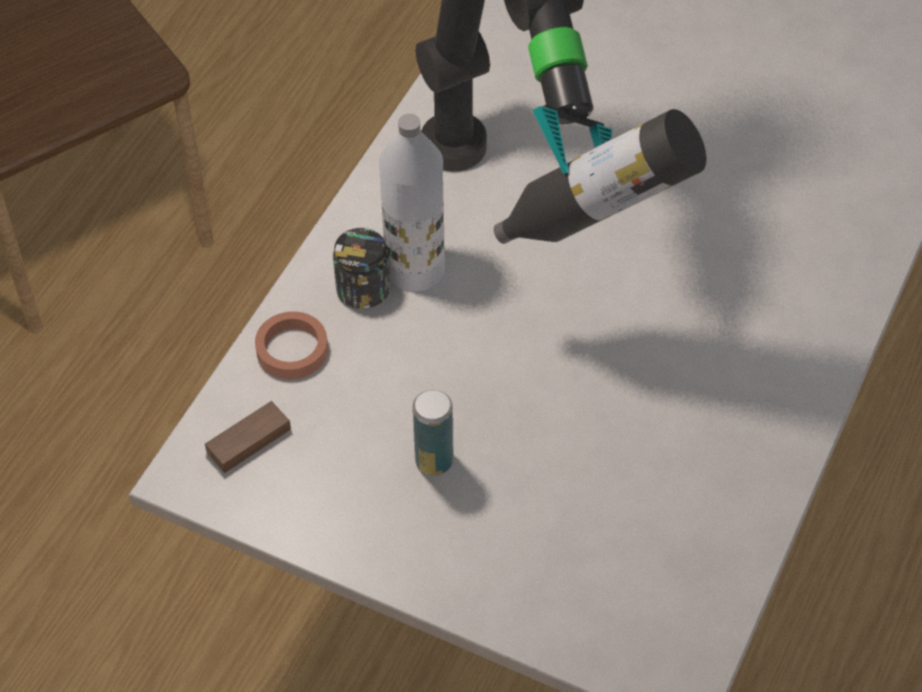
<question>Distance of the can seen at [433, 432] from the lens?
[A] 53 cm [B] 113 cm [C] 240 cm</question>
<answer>C</answer>
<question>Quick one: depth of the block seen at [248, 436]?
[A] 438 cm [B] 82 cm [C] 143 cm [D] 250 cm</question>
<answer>D</answer>
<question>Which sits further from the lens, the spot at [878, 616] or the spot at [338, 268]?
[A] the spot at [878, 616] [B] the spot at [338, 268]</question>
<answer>A</answer>
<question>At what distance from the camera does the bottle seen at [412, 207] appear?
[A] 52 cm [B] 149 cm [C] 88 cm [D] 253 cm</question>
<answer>D</answer>
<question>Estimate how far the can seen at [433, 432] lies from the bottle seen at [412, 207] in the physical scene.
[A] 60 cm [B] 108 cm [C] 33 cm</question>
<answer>C</answer>
